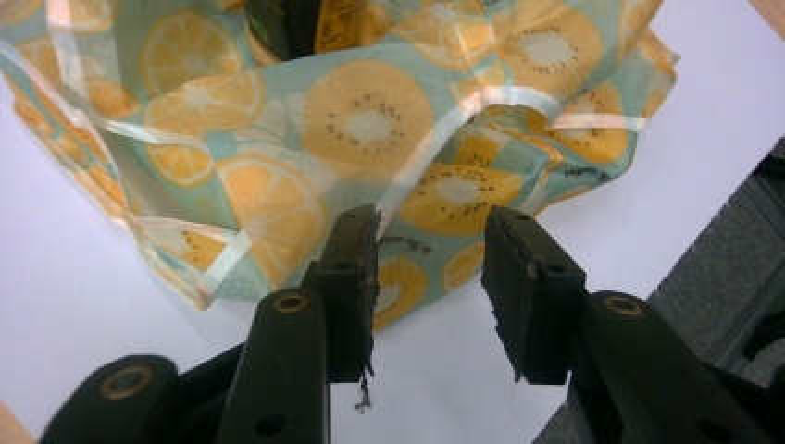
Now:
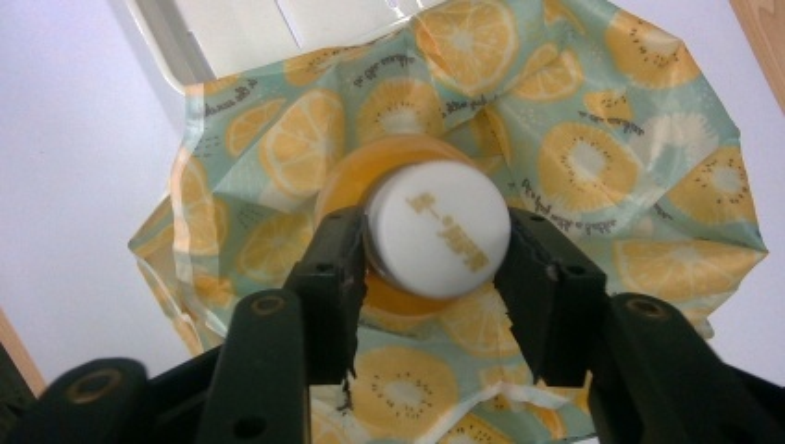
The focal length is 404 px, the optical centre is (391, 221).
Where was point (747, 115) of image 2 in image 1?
out of view
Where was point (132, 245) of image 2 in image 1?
out of view
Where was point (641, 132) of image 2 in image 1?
out of view
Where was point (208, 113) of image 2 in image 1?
out of view
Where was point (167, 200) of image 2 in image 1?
out of view
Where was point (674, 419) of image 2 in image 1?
on the gripper
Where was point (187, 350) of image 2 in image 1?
[101, 213]
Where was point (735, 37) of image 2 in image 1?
out of view
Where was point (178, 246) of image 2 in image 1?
[53, 20]
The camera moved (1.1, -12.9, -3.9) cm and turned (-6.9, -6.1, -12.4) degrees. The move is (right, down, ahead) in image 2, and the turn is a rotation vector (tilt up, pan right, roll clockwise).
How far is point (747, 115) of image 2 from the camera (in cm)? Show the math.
In image 1: out of view, so can't triangulate
Depth by eye: about 28.1 cm
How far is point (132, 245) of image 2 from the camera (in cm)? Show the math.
In image 1: out of view, so can't triangulate
Depth by eye: about 18.7 cm
